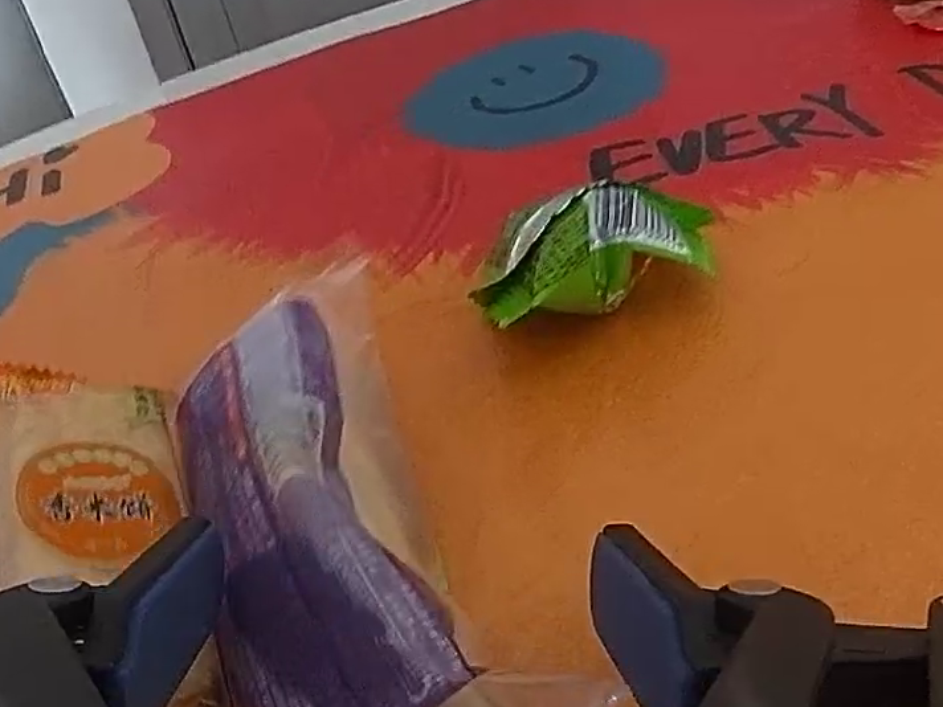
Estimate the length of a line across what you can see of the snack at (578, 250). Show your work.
True size: about 5.0 cm
Edge pixels: (486, 264), (700, 233)
Size in pixels = sqrt((700 - 486)^2 + (264 - 233)^2) = 216 px
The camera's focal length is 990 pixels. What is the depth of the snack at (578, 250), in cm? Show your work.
Distance from the camera = focal length * true size / size in pixels = 990 * 5.0 / 216 = 22.9 cm
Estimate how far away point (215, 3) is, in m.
1.754
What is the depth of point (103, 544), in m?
0.161
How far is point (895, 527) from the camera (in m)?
0.162
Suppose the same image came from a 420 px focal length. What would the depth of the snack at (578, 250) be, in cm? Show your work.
Distance from the camera = focal length * true size / size in pixels = 420 * 5.0 / 216 = 9.7 cm
